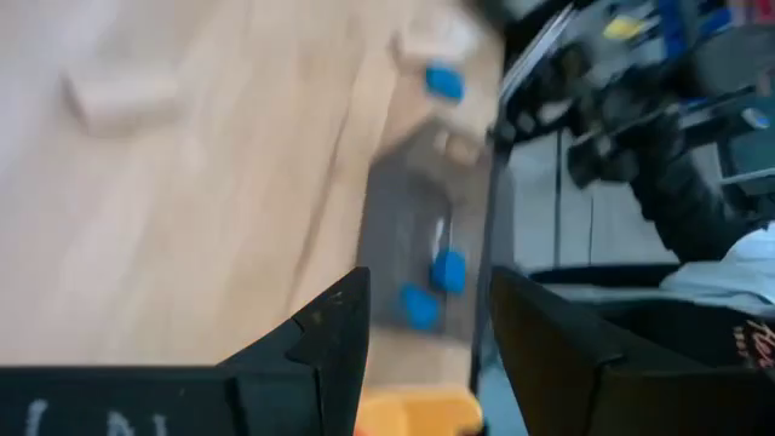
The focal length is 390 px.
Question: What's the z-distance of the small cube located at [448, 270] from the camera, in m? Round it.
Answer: 0.40

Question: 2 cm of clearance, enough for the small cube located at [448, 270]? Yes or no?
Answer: no

